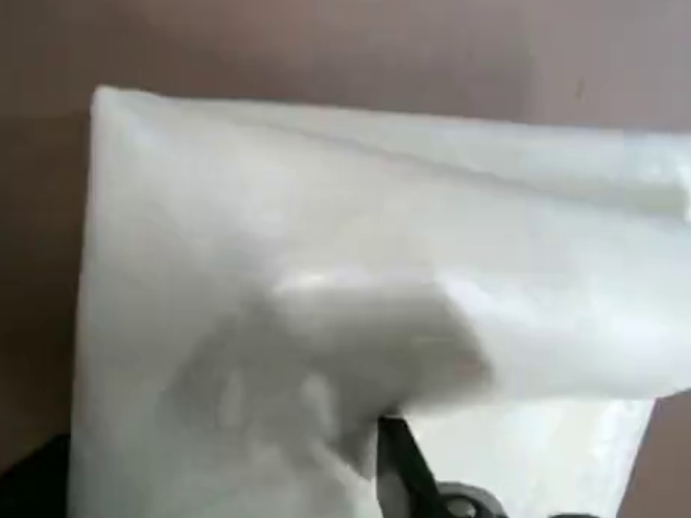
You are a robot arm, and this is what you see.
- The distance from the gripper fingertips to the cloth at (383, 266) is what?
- 6.4 cm
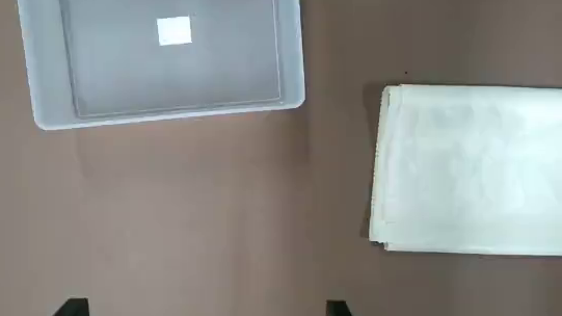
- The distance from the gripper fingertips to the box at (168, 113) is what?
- 36.8 cm
